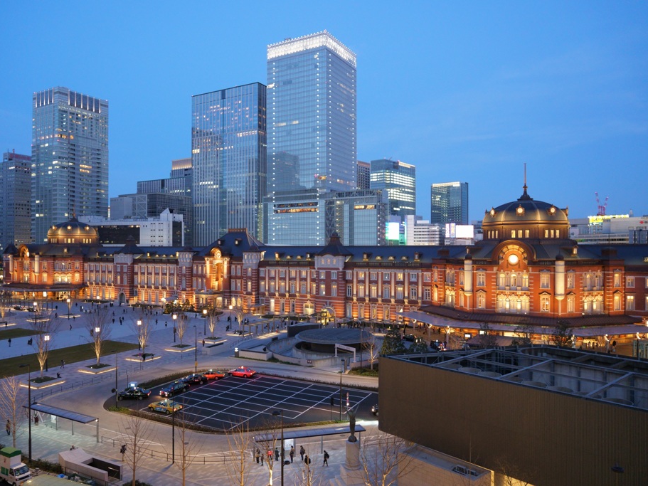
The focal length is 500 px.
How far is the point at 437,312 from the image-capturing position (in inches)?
2945

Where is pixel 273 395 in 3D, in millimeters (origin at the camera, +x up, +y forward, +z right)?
(-14590, 47371, -4843)

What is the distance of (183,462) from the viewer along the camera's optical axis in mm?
27142

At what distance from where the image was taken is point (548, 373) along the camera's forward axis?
93.4 feet

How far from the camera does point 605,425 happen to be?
20.6m

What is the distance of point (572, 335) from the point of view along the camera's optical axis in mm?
60355

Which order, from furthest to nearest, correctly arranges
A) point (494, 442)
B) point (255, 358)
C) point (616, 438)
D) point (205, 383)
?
point (255, 358), point (205, 383), point (494, 442), point (616, 438)

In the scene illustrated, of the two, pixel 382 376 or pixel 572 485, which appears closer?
pixel 572 485

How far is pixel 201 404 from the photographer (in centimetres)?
4463

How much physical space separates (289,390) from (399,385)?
913 inches

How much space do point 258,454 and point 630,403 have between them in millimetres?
21119

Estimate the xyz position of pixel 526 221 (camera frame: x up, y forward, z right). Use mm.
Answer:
(3274, 77002, 31202)

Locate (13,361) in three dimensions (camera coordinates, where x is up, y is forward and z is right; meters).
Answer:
(-14.18, 58.92, -37.21)

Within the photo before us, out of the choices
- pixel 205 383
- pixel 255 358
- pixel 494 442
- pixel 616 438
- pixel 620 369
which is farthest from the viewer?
pixel 255 358

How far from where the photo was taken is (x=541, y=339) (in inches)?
2552

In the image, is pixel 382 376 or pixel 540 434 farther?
pixel 382 376

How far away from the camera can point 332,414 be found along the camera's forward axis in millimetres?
41791

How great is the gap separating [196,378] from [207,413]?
9.13m

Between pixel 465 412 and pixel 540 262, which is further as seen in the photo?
pixel 540 262

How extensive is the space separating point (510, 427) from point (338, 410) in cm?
2176

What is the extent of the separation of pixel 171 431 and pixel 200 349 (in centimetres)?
2829

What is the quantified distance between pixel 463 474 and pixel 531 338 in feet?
149

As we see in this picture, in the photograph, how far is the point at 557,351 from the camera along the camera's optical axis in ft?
109
